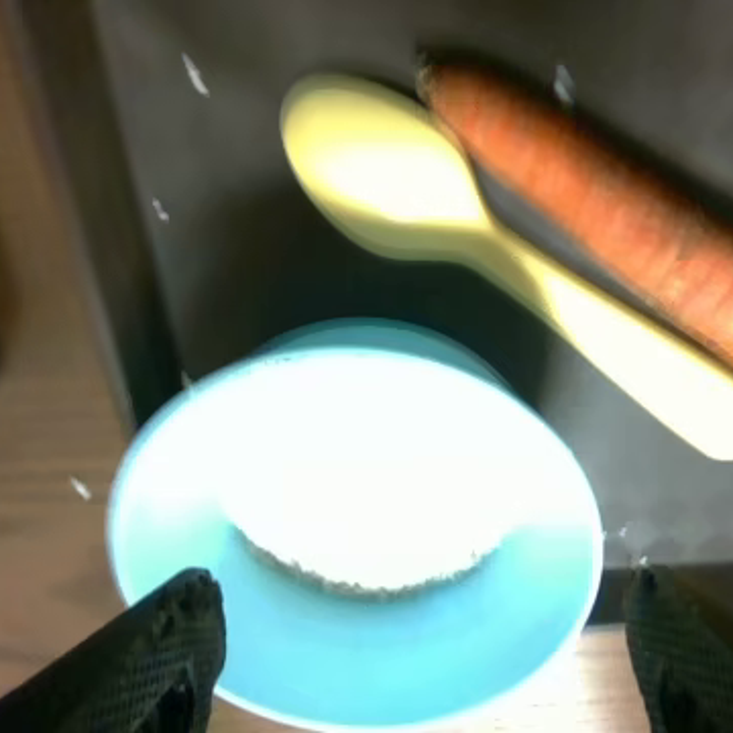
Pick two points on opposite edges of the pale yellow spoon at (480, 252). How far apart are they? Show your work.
True span: about 15.7 cm
Opposite edges: (290, 92), (726, 459)
Span in the image = sqrt((726 - 290)^2 + (459 - 92)^2) = 570 px
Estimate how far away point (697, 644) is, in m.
0.07
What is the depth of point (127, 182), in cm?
16.8
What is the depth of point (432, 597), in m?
0.21
